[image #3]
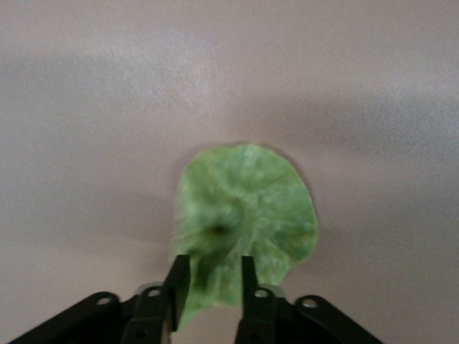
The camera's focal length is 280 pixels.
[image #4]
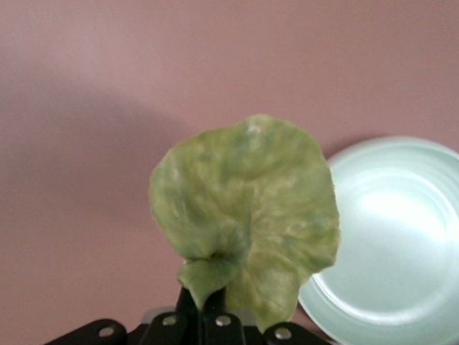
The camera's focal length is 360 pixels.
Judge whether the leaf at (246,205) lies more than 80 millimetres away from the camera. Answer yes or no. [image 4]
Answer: Yes
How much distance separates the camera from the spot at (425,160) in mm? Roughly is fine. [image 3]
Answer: It's about 178 millimetres away.
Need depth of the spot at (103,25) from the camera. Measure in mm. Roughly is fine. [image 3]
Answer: It's about 177 millimetres away.
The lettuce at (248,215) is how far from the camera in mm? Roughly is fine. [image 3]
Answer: Somewhere near 183 millimetres.
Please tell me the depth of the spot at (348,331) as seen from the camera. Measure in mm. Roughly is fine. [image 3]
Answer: Depth: 95 millimetres.
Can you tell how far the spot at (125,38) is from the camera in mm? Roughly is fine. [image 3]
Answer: Close to 178 millimetres.
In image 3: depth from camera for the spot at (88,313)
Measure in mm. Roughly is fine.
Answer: Maybe 104 millimetres.
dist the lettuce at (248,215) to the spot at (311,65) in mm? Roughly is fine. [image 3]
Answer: ~102 millimetres
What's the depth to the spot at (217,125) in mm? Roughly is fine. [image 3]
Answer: Maybe 186 millimetres.
